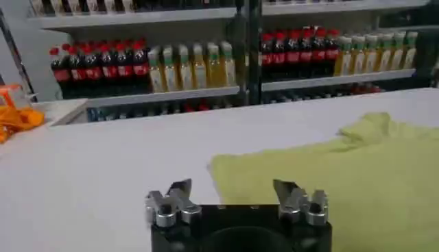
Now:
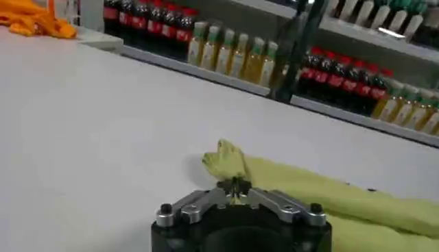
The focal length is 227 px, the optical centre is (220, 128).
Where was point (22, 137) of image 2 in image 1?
out of view
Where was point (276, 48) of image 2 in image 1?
[231, 47]
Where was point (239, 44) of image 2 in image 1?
[196, 56]
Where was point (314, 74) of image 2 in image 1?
[273, 58]
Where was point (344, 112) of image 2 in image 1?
[311, 81]
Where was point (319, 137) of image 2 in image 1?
[304, 130]
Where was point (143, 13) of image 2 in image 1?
[95, 62]
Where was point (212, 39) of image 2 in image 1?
[169, 62]
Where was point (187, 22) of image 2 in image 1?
[140, 55]
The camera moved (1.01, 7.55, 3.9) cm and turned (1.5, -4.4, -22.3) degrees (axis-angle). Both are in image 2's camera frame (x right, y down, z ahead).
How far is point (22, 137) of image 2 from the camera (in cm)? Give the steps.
Same point in image 1: out of view, so can't triangulate
Estimated depth ~ 21.3 cm
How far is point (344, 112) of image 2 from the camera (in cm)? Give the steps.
Same point in image 1: (311, 81)
Lens distortion: small
Corrected for the turn = (311, 81) rotated by (-1.5, 4.4, 22.3) degrees = (342, 128)
Parallax in y = 128 - 112 = 16 px
Pixels from centre = 128 - 128 = 0 px
Depth = (focal length * move down - pixels from centre * move ahead) / parallax = (227 * 7.55 - 0 * 3.9) / 16 = (1713.85 - 0) / 16 = 1713.85 / 16 = 107.1 cm
